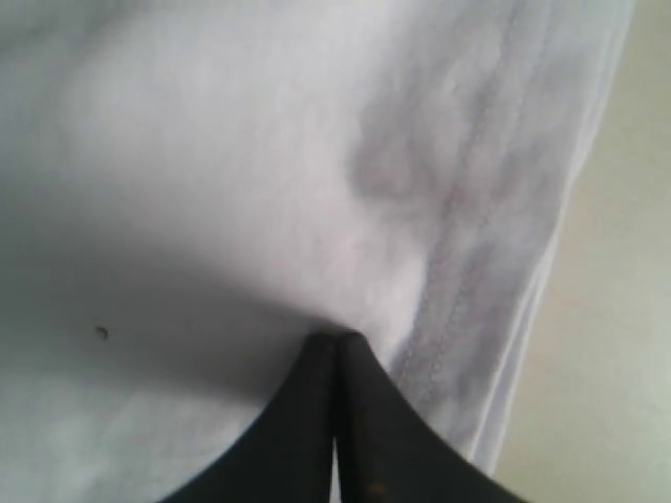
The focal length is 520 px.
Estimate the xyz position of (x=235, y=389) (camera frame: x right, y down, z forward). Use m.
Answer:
(-0.021, 0.034, 0.112)

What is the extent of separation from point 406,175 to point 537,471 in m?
0.077

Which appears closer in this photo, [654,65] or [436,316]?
[654,65]

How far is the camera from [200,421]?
112mm

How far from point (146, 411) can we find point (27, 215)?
4.6cm

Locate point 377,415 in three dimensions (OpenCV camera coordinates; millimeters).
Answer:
(7, 29, 82)

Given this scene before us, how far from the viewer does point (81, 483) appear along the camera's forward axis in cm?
10.9

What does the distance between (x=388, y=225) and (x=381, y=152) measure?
16mm

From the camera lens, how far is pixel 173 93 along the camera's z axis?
3.73 inches

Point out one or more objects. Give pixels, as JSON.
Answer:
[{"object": "stitched hem", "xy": [472, 262]}]

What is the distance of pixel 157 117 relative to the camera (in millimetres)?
95

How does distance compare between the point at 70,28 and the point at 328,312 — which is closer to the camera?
the point at 70,28

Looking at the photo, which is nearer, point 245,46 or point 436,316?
point 245,46

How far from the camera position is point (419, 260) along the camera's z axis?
0.378 feet

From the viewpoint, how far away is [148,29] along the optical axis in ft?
0.300

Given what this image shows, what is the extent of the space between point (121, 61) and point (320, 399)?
6.8 cm

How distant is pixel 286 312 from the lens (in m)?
0.110

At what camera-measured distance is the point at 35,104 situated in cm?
9.1
